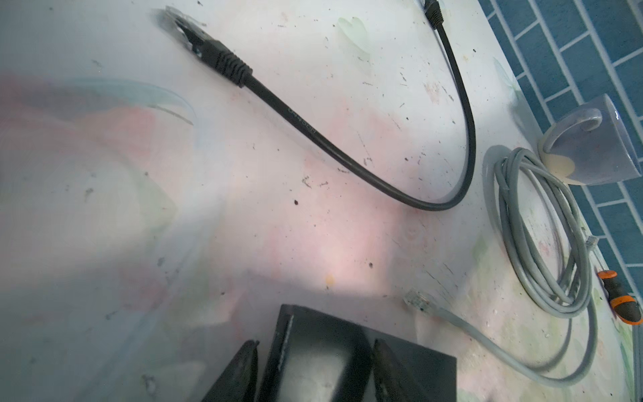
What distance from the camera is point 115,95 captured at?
97 millimetres

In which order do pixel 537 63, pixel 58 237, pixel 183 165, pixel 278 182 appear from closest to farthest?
pixel 58 237 < pixel 183 165 < pixel 278 182 < pixel 537 63

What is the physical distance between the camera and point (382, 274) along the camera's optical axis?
145mm

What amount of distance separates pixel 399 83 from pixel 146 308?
236 mm

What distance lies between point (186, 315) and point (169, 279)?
1.5 centimetres

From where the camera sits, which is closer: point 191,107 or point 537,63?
point 191,107

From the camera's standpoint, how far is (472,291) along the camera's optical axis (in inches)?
7.41

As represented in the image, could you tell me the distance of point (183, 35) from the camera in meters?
0.12

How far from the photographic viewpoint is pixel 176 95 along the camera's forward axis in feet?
0.36

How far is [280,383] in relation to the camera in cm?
7.8

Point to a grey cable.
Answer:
(417, 298)

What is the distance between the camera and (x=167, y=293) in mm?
90

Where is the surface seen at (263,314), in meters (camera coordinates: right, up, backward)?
(-0.023, -0.041, -0.105)

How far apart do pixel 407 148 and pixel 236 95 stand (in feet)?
0.45

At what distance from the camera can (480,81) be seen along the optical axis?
0.30m

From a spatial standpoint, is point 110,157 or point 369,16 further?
point 369,16

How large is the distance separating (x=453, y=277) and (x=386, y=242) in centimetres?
7.4

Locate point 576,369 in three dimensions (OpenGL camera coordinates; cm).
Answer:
(28.2, -14.8, -23.9)
